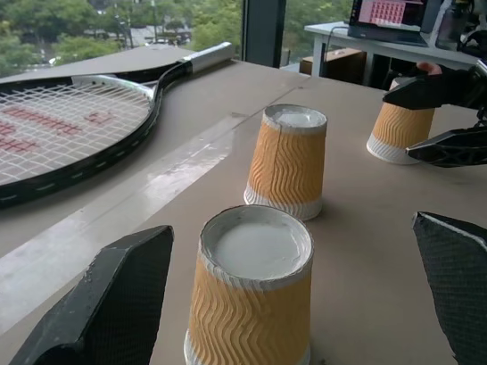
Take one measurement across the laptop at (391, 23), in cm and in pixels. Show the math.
Physical size ≈ 28.7 cm
Edges: (350, 23), (421, 23)
Apparent size = 421 - 350 = 71 px
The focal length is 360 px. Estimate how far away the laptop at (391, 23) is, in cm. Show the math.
Depth = focal length × physical size / apparent size = 360 × 28.7 / 71 = 145.5 cm
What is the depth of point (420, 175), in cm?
39.0
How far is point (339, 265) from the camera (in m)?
0.266
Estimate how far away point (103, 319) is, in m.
0.062
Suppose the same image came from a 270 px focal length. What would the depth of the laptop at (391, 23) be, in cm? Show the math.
Depth = focal length × physical size / apparent size = 270 × 28.7 / 71 = 109.1 cm
